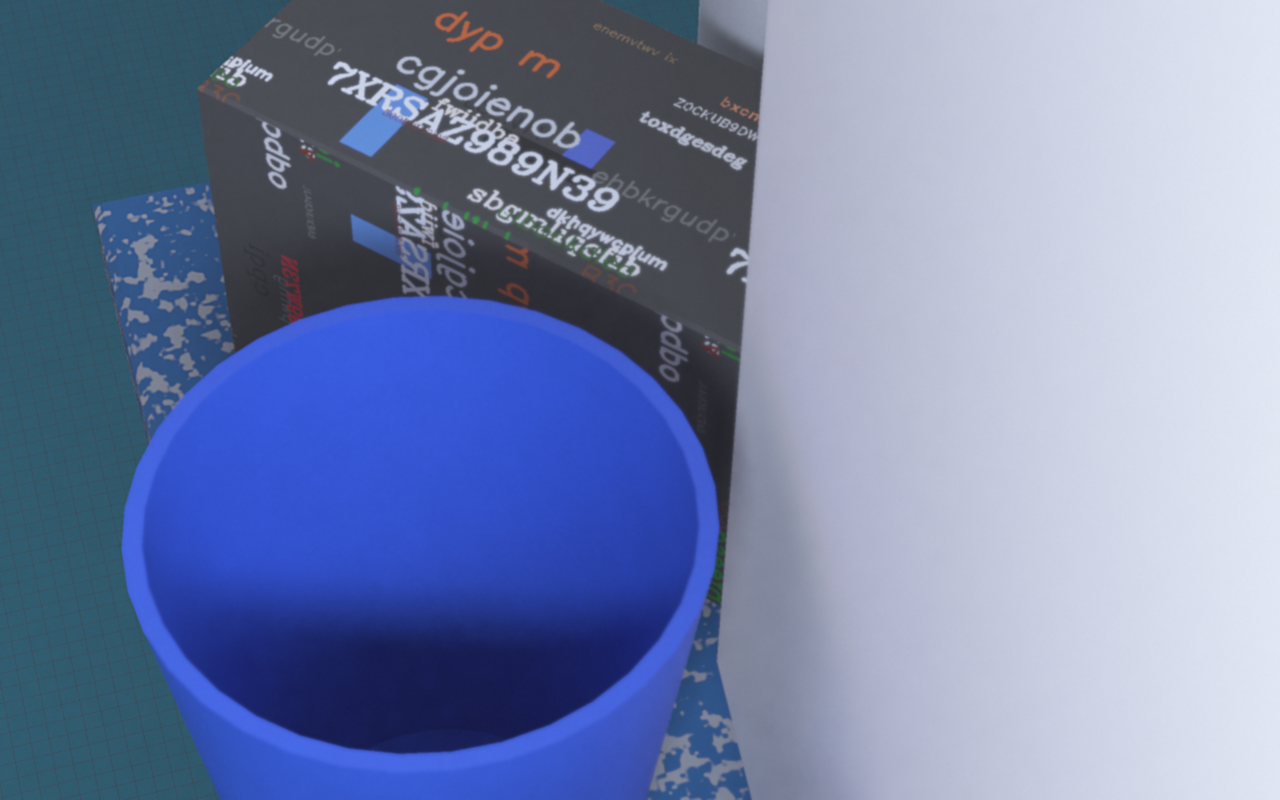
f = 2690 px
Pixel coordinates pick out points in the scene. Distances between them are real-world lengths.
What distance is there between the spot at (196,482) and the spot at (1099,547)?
20.0 cm.
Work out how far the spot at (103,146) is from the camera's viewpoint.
163.4 cm.
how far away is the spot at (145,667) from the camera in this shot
139.3 cm.
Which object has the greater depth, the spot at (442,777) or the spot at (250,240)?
The spot at (250,240).
